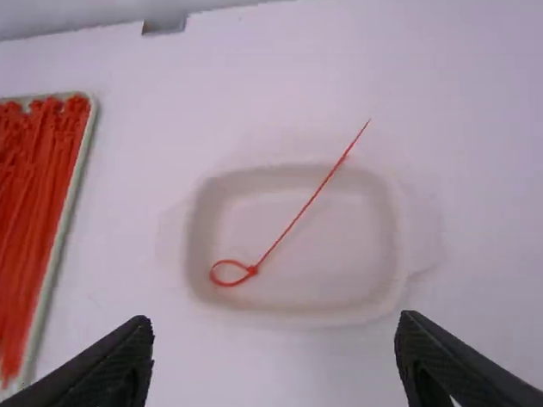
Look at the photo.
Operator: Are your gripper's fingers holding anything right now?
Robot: No, they're empty.
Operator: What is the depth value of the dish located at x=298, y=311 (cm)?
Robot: Around 29.0 centimeters.
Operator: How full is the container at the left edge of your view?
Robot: Full or nearly full
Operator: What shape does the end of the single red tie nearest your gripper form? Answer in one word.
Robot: Loop
